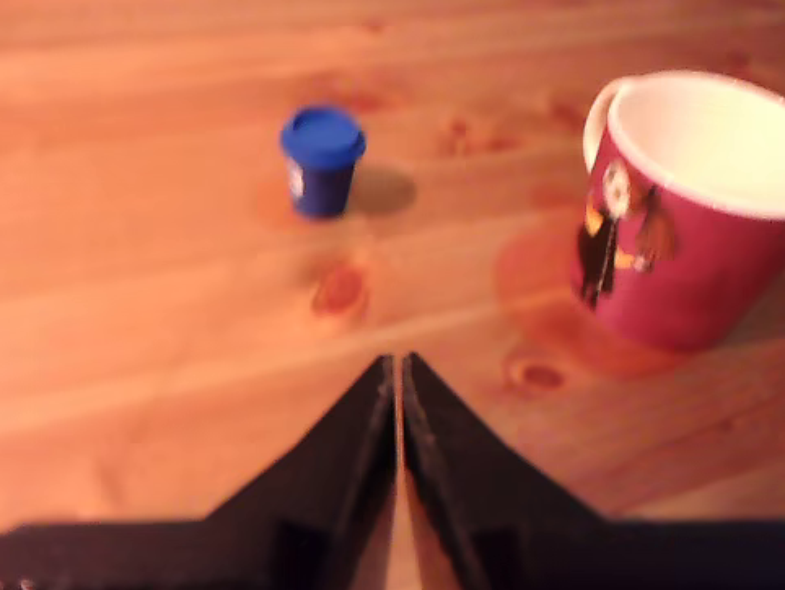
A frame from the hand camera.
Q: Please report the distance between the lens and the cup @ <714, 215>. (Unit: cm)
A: approx. 24 centimeters
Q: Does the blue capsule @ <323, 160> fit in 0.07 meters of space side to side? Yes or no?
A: yes
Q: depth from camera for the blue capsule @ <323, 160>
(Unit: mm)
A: approx. 302 millimeters
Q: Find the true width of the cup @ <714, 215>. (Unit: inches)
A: approx. 4 inches
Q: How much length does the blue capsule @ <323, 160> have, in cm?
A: approx. 5 centimeters
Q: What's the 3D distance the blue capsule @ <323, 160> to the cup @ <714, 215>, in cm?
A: approx. 15 centimeters
